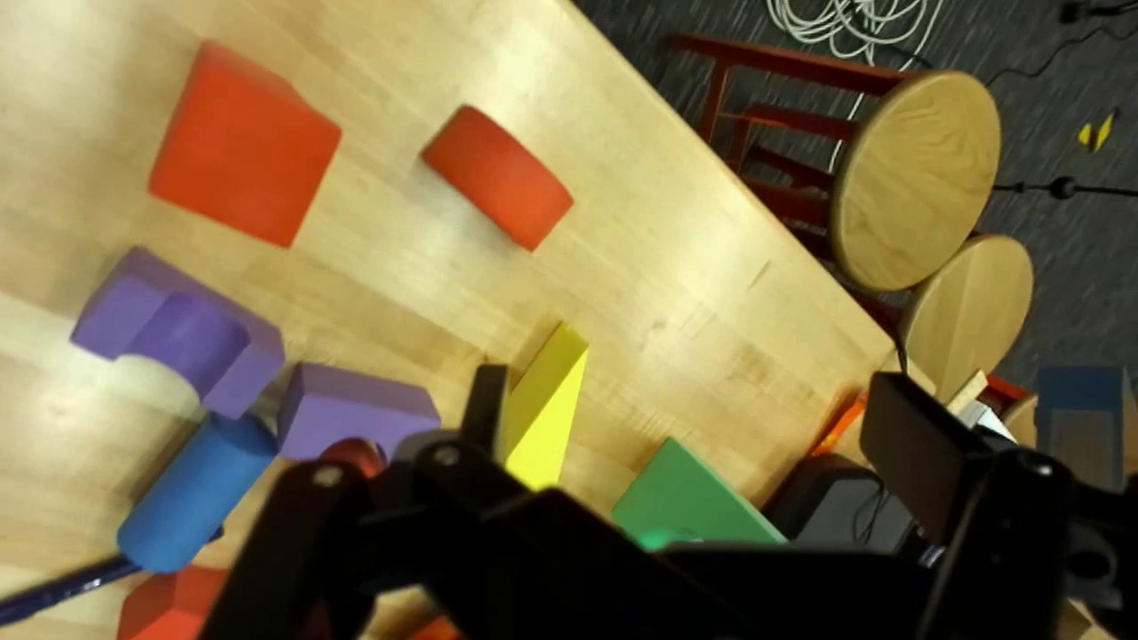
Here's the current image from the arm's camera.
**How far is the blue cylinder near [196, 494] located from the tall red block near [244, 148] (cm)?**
21.8cm

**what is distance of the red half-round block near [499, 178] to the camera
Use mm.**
318mm

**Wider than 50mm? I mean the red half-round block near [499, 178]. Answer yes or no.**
no

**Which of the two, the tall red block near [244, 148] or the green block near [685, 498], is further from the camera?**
the green block

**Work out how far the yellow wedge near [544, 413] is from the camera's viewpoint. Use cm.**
37.2cm

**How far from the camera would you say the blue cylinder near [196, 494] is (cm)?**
31.1cm

